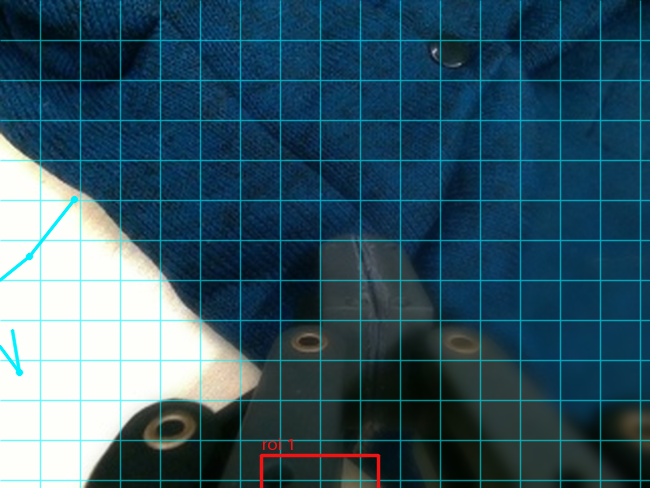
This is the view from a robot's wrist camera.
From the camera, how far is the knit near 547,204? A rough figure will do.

12 cm

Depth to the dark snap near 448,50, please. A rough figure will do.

13 cm

